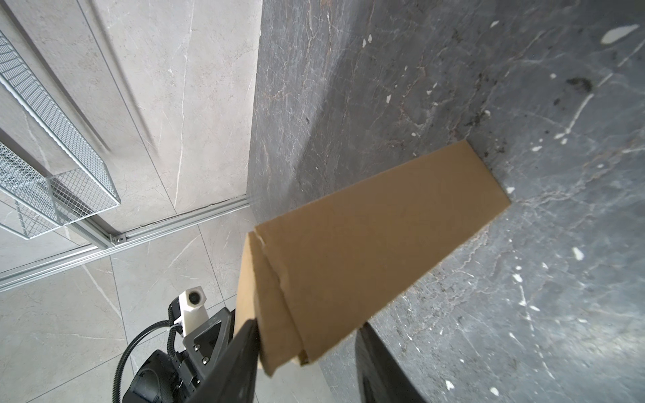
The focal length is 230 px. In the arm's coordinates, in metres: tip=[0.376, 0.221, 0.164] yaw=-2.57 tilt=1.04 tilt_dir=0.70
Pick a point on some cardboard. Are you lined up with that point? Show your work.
Cardboard: at (332, 259)
Going straight down, the gripper lands at: (488, 215)
Offset right in the picture ~ -0.006 m
Offset up in the picture ~ 0.025 m, after correcting for the viewing angle (in raw pixels, the point is below the landing spot)
Picture right, in the arm's axes = (cos(yaw), sin(yaw)) = (cos(-2.57), sin(-2.57)) = (-0.841, -0.541)
Picture up, in the arm's axes = (-sin(yaw), cos(yaw)) = (0.541, -0.841)
Move = offset right * picture right + offset up * picture up = -0.006 * (-0.841, -0.541) + 0.025 * (0.541, -0.841) = (0.019, -0.018) m
New position = tip + move = (0.376, 0.221) + (0.019, -0.018) = (0.395, 0.203) m
Distance to move = sqrt(0.019**2 + (-0.018)**2) = 0.026 m
Lined up (within 0.02 m)? 0.026 >= 0.02, so no
